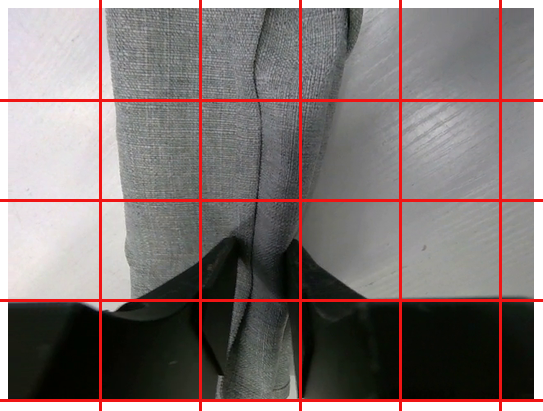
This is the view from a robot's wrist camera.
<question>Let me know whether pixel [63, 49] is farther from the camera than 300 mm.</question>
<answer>no</answer>
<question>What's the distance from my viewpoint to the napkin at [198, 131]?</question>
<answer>approx. 133 mm</answer>
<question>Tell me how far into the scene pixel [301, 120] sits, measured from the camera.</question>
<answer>approx. 115 mm</answer>
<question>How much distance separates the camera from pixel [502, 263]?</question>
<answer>approx. 141 mm</answer>
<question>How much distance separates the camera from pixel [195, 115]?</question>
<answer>approx. 130 mm</answer>
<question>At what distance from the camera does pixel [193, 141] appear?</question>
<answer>approx. 134 mm</answer>
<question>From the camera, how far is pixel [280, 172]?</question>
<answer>approx. 123 mm</answer>
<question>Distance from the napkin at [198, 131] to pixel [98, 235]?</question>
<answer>approx. 86 mm</answer>
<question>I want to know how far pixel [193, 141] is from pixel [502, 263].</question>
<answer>approx. 145 mm</answer>
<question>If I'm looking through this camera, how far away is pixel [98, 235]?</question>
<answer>approx. 170 mm</answer>
